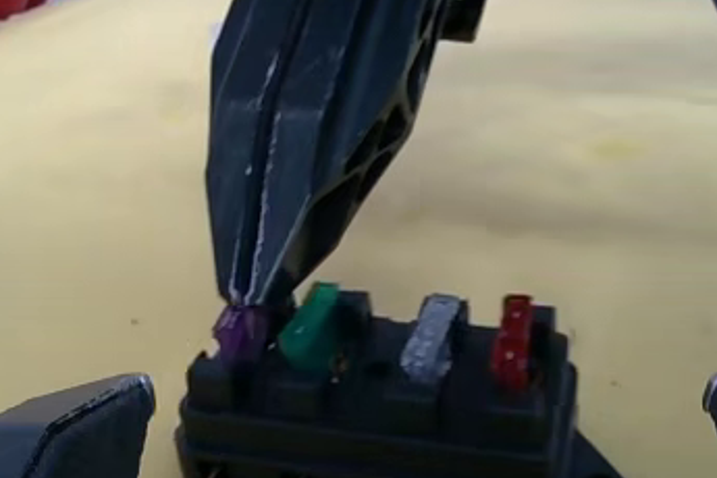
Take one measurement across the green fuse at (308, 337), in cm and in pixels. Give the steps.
Real size ≈ 1.3 cm
Endpoints: (308, 291), (308, 370)
Size in the image = 370 - 291 = 79 px
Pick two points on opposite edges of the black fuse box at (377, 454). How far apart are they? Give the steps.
Real size ≈ 7.6 cm
Endpoints: (177, 438), (618, 475)
Size in the image = sqrt((618 - 177)^2 + (475 - 438)^2) = 443 px
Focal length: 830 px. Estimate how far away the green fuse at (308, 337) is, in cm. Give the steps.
Distance = focal length * real size / size in the image = 830 * 1.3 / 79 = 13.7 cm
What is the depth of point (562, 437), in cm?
13.0
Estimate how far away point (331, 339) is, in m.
0.136
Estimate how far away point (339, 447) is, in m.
0.131
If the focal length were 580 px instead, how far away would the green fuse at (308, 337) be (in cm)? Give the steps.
Distance = focal length * real size / size in the image = 580 * 1.3 / 79 = 9.5 cm
